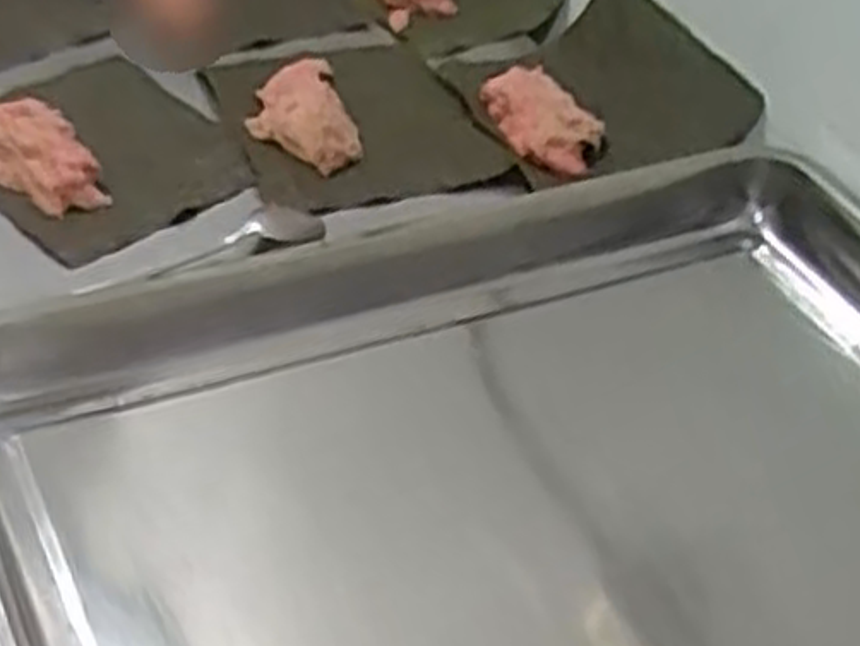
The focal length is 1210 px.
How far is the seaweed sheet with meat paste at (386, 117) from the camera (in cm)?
86.9
